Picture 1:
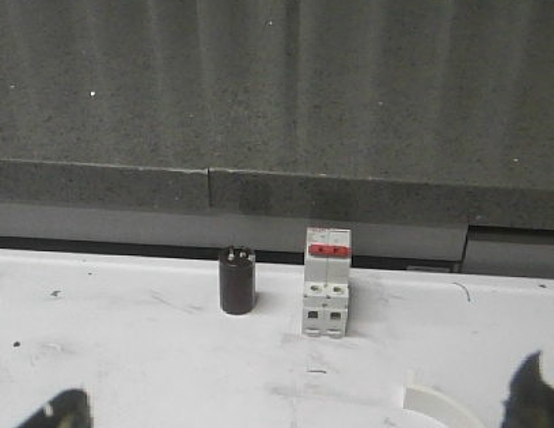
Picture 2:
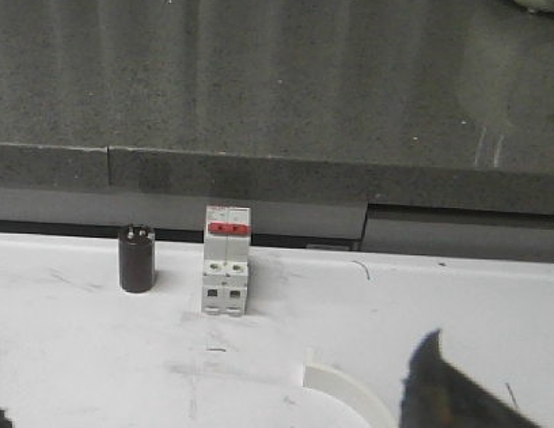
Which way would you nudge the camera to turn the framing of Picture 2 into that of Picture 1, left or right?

left

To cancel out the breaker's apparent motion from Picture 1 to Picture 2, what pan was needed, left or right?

left

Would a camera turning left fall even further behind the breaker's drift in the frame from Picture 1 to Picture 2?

no

